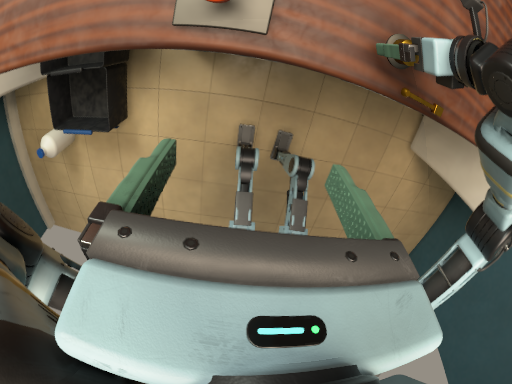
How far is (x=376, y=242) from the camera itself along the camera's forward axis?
7.3 centimetres

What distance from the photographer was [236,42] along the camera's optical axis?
283mm

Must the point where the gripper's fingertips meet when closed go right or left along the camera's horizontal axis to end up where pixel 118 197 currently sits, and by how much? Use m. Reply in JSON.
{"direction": "left", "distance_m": 0.060}

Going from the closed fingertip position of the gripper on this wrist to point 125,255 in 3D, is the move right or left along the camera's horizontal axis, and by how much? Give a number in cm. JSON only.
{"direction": "left", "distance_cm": 3.5}

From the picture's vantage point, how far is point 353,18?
0.252 m

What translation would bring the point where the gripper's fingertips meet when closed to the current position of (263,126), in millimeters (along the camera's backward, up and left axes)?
(-1085, 359, -44)

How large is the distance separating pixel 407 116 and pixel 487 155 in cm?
133.8

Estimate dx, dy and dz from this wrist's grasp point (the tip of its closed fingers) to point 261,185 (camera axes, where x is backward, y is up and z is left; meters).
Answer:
(-1.335, 0.024, -0.038)

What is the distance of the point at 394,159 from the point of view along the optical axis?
1.376 m

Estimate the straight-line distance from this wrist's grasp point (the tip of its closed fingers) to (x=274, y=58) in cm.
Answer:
24.7

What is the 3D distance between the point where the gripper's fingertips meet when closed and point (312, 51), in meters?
0.263

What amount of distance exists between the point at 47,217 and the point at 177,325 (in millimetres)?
2654

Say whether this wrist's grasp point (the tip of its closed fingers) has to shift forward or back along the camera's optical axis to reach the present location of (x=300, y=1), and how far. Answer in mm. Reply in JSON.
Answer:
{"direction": "forward", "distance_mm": 90}

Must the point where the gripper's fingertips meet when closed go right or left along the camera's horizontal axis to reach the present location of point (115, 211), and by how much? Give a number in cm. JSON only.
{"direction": "left", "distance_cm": 4.5}

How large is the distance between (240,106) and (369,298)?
4.014 feet

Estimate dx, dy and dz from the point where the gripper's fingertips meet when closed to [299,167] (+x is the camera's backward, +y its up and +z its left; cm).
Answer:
(-70.4, 7.7, -17.3)

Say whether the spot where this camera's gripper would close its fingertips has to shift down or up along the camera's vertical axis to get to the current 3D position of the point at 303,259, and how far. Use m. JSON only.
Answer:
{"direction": "down", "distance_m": 0.040}

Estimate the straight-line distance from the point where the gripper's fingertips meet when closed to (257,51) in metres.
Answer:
0.244

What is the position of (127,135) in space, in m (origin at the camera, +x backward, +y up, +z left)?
(-1.218, 0.364, 0.827)

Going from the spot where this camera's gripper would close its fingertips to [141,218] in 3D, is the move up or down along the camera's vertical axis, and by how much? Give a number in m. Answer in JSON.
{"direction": "down", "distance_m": 0.029}
